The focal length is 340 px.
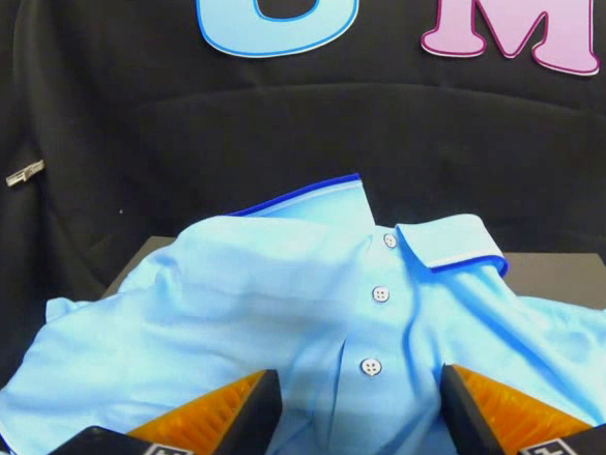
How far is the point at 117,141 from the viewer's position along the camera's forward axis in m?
0.657

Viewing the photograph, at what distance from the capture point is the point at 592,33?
0.355 m

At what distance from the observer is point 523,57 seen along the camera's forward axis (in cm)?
44.3

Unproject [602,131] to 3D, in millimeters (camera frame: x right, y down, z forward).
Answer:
(618, -251, 483)

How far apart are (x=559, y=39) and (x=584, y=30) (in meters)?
0.072

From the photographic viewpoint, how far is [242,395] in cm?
11.5

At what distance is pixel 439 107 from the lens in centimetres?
54.4

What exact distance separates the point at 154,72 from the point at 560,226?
0.987 meters

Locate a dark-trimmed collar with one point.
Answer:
[325, 203]

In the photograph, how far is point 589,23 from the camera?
341mm

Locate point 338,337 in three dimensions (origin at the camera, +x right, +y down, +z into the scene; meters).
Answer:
(0.015, 0.058, 0.148)

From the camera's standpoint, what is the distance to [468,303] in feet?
0.497

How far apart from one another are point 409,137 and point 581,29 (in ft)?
1.478

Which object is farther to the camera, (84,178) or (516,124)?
(84,178)

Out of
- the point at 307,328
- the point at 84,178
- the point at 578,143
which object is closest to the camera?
the point at 307,328

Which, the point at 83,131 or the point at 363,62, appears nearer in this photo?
the point at 363,62

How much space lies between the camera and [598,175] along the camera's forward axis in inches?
21.71

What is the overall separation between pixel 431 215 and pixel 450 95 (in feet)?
0.981
